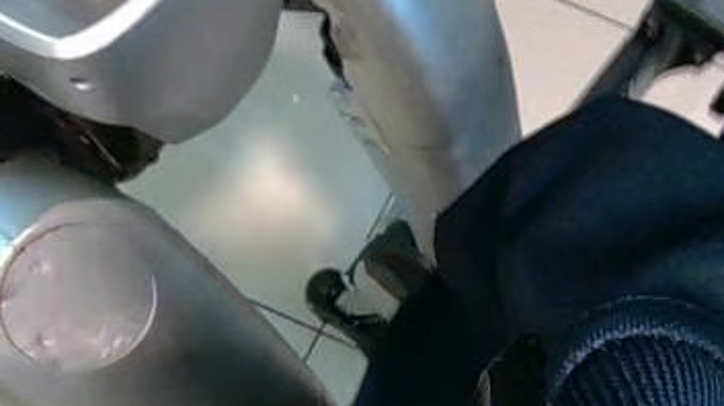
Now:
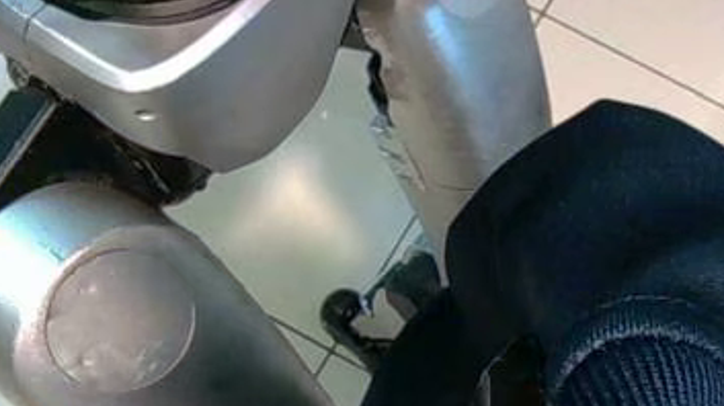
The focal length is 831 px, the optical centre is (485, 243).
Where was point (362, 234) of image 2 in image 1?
[340, 211]
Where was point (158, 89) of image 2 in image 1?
[91, 55]
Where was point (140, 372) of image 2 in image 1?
[104, 349]
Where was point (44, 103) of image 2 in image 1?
out of view
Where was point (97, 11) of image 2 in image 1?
out of view
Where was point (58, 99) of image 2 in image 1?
out of view
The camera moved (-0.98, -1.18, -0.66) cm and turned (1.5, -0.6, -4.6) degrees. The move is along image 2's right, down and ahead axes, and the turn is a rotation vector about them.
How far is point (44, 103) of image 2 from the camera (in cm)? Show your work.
In image 1: out of view, so can't triangulate
Depth ~ 27.9 cm
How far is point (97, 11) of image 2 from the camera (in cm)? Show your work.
In image 1: out of view, so can't triangulate
Depth ~ 25.4 cm
